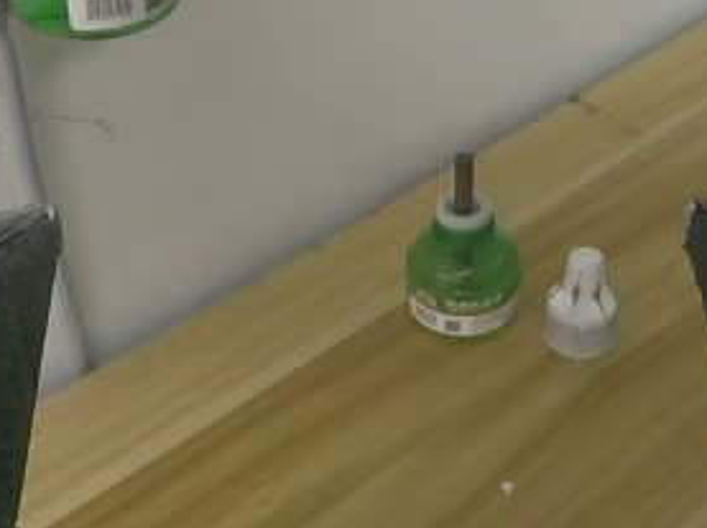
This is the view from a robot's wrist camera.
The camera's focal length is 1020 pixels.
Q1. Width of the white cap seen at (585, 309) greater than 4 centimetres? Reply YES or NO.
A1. NO

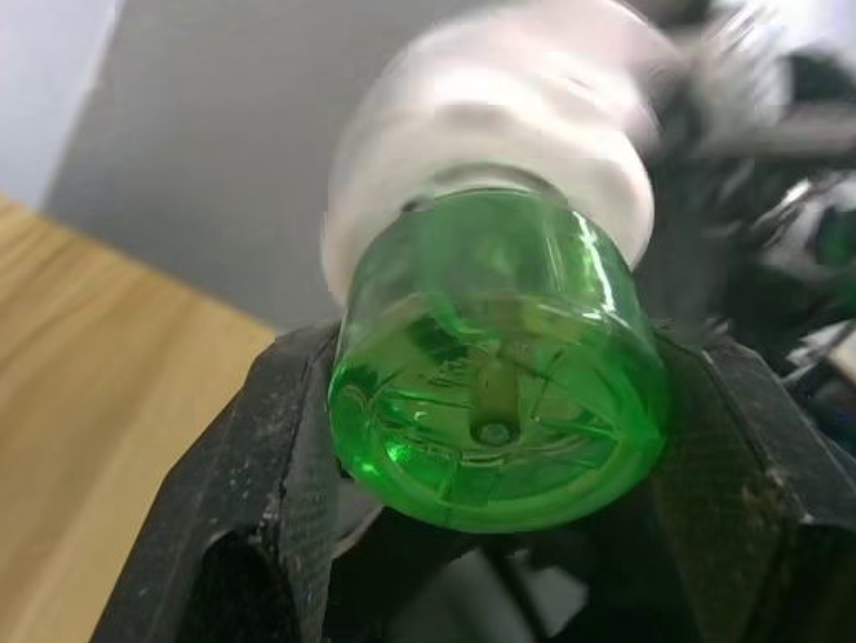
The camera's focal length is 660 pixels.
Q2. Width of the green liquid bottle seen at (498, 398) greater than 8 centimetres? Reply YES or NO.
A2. NO

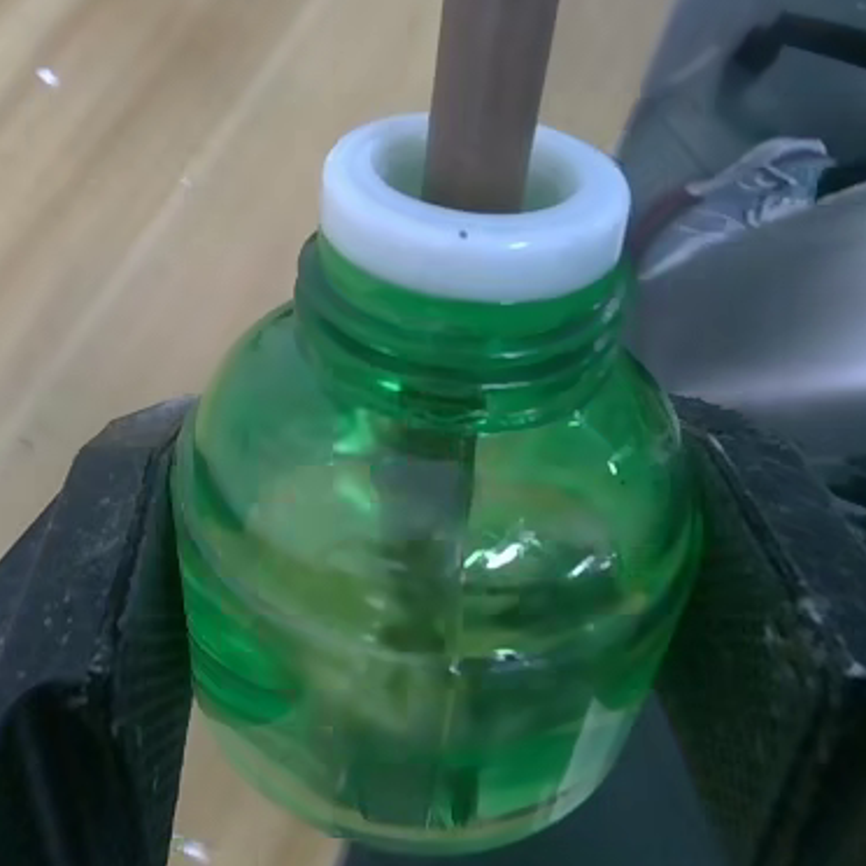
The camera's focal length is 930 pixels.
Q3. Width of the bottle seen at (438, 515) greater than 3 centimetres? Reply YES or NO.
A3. YES

